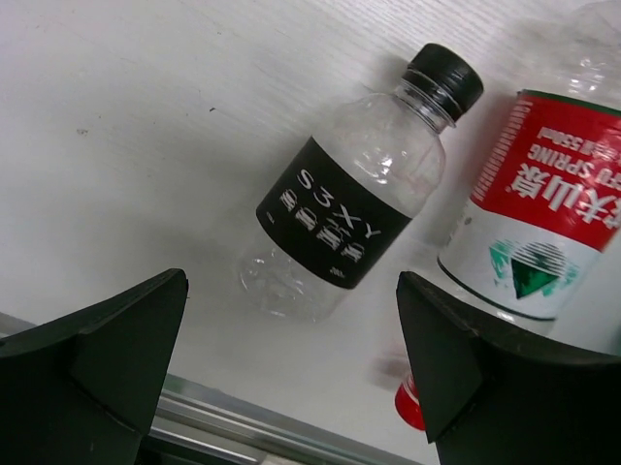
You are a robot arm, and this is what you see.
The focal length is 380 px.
From the lens, the bottle @ <363, 176> is about 14.8cm away.
Centering the tool tip on the bottle @ <363, 176> calls for a sideways translation of 2.8cm to the right.
